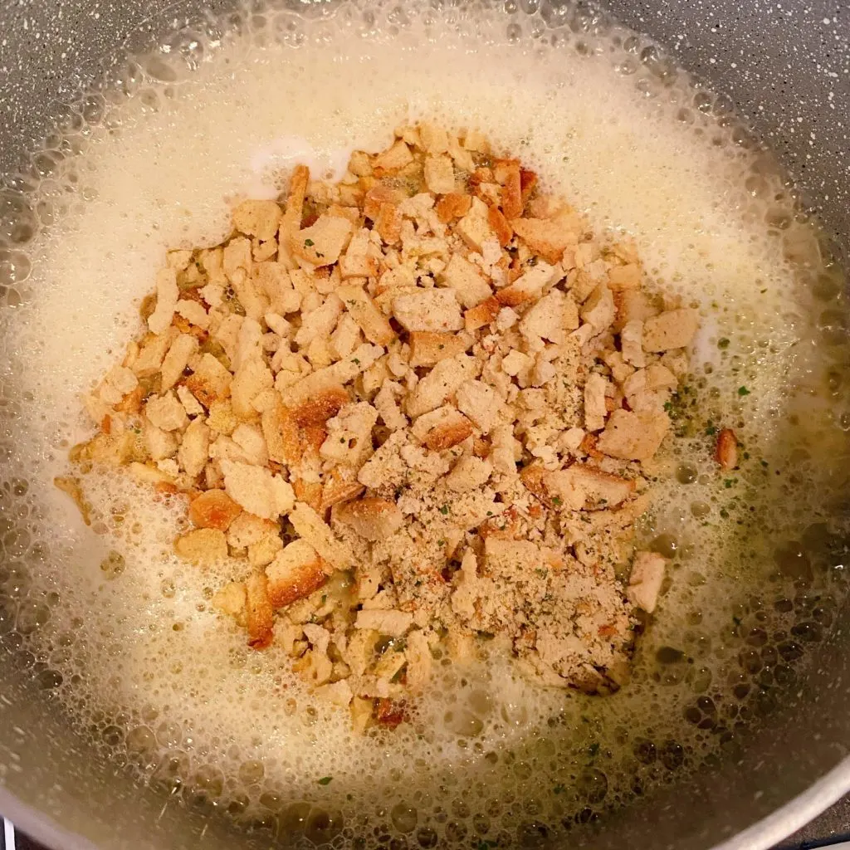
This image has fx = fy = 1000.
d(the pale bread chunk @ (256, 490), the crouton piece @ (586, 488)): 7.3 centimeters
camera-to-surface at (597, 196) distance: 24.5 centimeters
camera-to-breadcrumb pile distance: 22.6 centimeters
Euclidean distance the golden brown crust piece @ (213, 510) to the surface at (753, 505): 12.4 centimeters
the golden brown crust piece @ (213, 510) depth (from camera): 22.3 centimeters
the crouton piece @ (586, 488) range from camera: 22.3 centimeters
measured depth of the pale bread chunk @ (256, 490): 22.1 centimeters
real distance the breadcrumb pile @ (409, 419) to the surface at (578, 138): 8.4 centimeters
